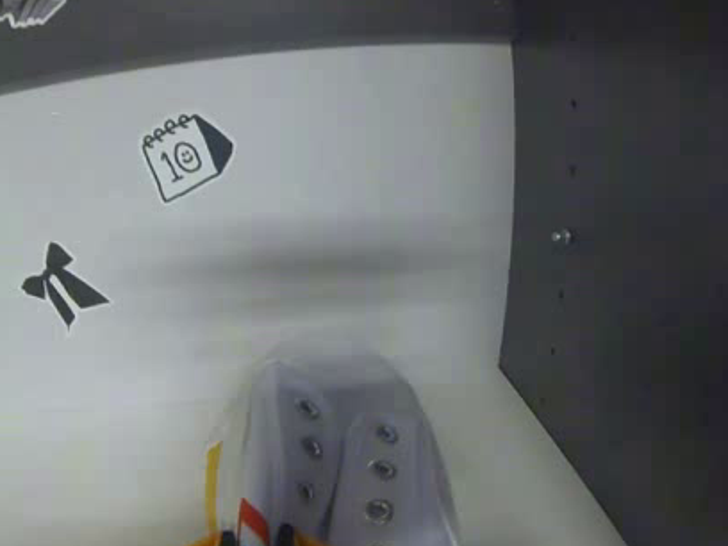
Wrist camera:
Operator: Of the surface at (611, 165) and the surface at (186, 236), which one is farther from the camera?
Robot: surface at (186, 236)
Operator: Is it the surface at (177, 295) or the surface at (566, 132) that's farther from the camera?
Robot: surface at (177, 295)
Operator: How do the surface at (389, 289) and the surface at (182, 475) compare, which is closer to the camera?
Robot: surface at (182, 475)
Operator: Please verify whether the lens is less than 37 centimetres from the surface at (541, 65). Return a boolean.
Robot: true
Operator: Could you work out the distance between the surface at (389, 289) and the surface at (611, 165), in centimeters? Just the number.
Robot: 15
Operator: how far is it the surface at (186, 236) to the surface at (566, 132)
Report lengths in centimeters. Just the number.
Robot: 19
